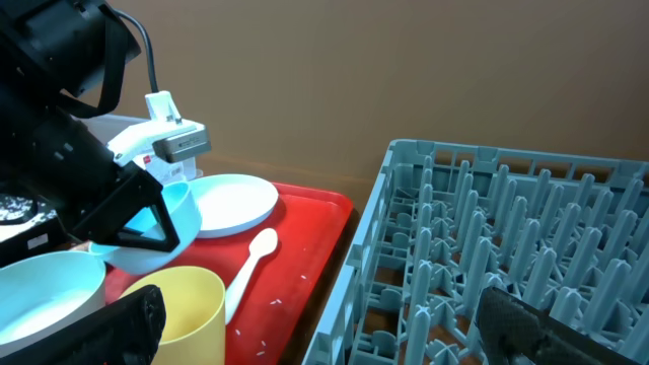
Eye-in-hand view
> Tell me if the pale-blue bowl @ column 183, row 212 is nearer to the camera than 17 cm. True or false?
false
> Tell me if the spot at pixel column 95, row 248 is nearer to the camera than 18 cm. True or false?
false
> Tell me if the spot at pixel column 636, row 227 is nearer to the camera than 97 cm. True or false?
true
